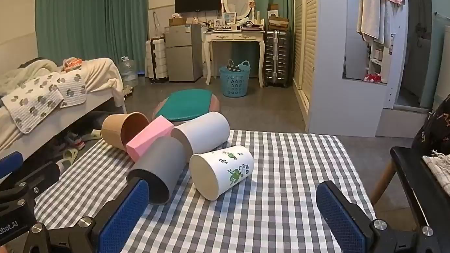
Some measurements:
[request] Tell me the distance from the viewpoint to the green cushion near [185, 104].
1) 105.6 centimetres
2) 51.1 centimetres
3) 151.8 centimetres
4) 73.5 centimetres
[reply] 4) 73.5 centimetres
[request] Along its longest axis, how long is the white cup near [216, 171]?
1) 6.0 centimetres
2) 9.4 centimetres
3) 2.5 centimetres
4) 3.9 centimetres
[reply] 2) 9.4 centimetres
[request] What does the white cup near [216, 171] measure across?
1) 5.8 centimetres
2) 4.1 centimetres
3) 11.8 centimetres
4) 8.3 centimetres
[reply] 1) 5.8 centimetres
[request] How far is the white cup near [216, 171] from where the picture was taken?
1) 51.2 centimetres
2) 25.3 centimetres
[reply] 2) 25.3 centimetres
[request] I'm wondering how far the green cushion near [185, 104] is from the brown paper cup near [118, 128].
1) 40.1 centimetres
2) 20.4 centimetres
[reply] 1) 40.1 centimetres
